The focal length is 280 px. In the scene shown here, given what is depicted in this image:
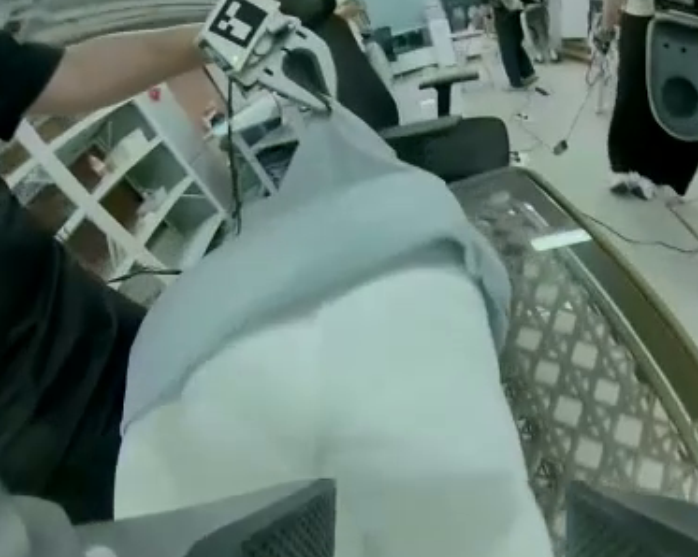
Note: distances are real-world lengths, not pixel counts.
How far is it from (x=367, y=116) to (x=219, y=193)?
7.014 ft

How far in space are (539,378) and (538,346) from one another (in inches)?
1.40

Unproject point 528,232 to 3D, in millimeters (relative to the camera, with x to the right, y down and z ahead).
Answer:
(231, -72, 329)

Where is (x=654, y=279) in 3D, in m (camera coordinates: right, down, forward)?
(1.183, -0.077, 0.714)

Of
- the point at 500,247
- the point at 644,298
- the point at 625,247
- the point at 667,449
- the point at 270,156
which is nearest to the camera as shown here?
the point at 667,449

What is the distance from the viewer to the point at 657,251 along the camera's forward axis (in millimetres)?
774

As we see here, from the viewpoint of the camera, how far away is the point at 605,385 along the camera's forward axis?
0.17m

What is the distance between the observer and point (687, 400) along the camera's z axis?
110 mm

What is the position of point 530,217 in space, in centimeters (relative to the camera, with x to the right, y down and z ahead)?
(24.3, -9.7, 34.4)

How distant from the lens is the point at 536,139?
5.583 feet

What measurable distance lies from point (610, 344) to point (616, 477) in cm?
12.8

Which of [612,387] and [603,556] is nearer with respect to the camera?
[603,556]

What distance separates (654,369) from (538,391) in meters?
0.12

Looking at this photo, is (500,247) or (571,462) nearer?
(571,462)

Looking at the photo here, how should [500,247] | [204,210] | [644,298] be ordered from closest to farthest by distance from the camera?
[644,298] → [500,247] → [204,210]

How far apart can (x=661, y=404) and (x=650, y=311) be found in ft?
0.34

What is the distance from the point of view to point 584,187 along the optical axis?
121.0 cm

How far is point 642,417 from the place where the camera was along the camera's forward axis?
0.424ft

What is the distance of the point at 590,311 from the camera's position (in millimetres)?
219

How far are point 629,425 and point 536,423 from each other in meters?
0.09

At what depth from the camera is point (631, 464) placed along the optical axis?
0.370 feet

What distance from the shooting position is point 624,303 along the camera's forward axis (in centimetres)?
20.1

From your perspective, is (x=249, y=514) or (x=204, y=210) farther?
(x=204, y=210)
